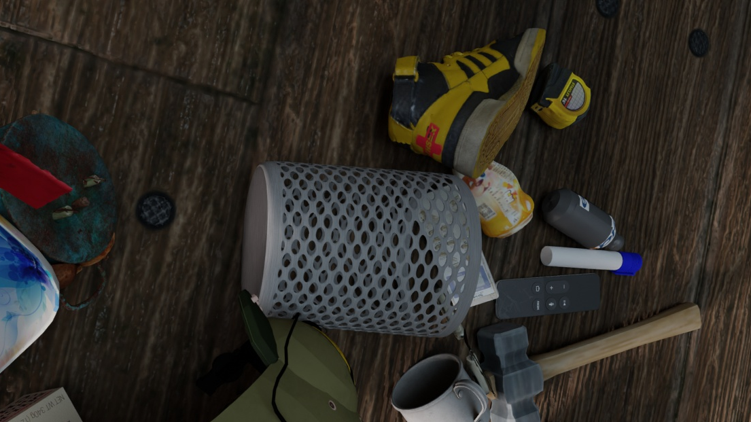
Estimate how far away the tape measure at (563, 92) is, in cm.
71.6
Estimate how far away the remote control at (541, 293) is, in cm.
73.7
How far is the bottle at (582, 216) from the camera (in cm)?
72.9
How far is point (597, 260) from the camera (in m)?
0.738
